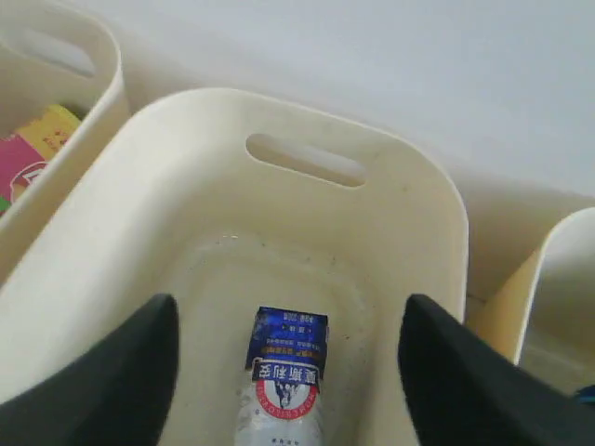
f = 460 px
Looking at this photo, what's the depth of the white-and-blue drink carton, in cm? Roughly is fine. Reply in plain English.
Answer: It's 26 centimeters away.
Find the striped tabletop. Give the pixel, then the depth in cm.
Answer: This photo doesn't show any striped tabletop.
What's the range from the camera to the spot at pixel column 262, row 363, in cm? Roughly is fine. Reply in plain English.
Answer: Close to 26 centimeters.
